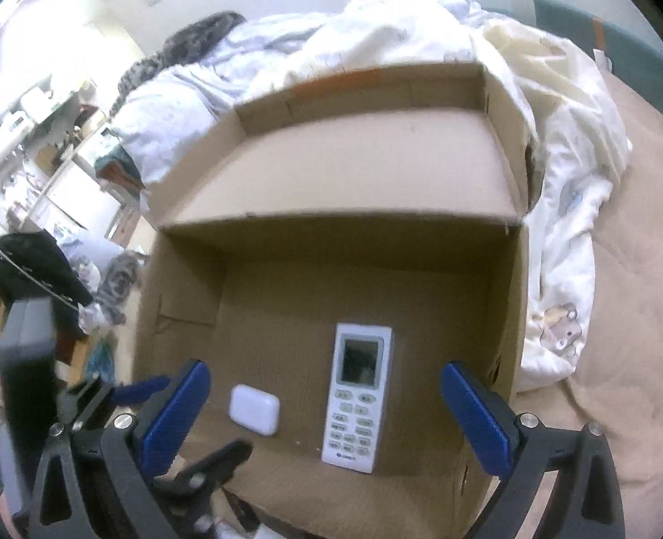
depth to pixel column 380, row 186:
14.7 cm
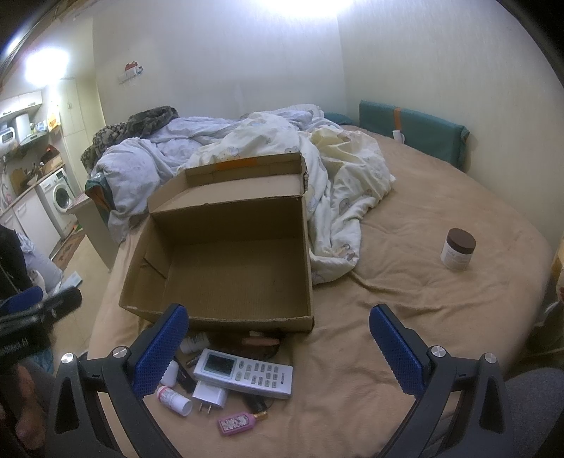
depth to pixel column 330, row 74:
139.0 cm
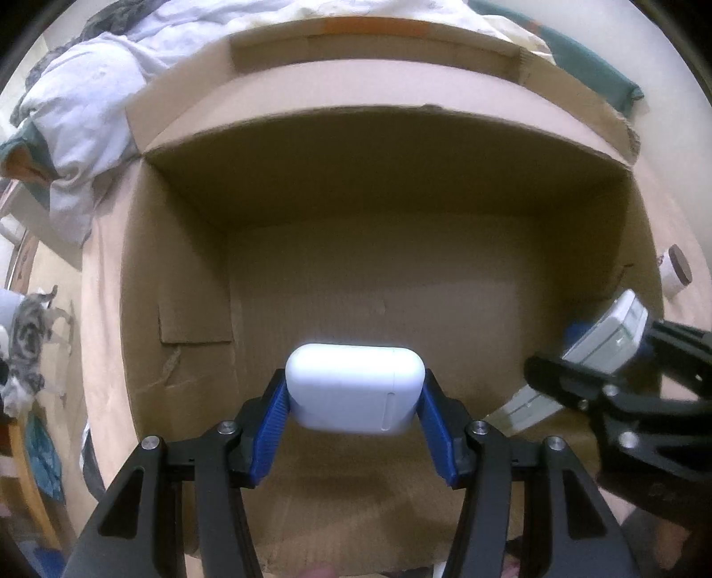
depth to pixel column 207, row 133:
8.1 cm
